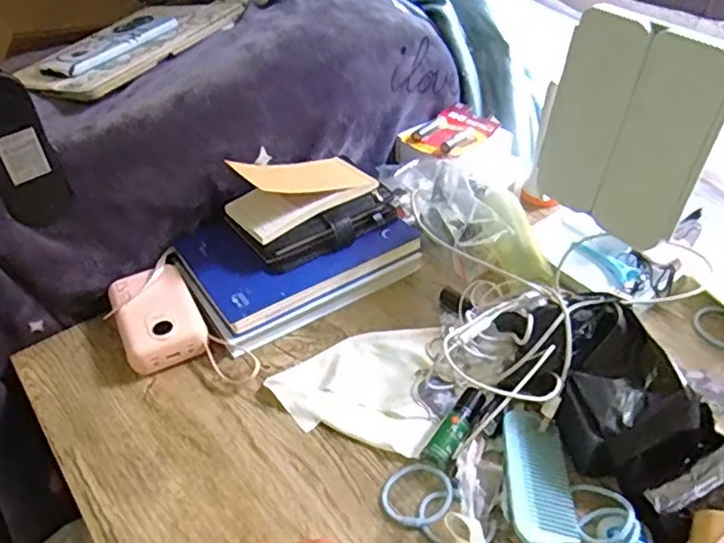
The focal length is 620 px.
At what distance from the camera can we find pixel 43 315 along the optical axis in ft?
1.798

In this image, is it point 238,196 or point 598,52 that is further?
point 238,196

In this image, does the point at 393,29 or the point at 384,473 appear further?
the point at 393,29

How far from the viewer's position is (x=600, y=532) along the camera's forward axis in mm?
407

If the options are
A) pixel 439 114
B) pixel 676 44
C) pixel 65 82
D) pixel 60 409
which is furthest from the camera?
pixel 439 114

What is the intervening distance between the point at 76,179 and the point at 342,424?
0.307 m

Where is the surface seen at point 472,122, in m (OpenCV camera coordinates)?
(0.135, -0.183, 0.765)

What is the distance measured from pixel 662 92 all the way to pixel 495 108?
1.130 ft

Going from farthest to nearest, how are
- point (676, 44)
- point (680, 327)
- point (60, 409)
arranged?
point (680, 327), point (60, 409), point (676, 44)

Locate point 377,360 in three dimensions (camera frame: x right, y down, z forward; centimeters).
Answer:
(1.3, 7.6, 52.9)

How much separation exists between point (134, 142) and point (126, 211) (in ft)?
0.212

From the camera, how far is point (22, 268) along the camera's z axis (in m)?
0.514

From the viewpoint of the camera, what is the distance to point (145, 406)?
50.9 centimetres

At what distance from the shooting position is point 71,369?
53.9 centimetres

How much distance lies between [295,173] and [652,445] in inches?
14.75

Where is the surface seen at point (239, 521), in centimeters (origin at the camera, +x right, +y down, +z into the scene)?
(-8.7, 17.7, 43.2)

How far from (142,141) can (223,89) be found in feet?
0.307

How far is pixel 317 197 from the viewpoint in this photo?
0.581 m

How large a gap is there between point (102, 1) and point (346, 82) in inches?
32.25

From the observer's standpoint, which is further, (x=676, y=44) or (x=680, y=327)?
(x=680, y=327)

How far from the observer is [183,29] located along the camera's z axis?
0.741m

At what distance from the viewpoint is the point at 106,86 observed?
0.650 metres

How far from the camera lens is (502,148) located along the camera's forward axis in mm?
752
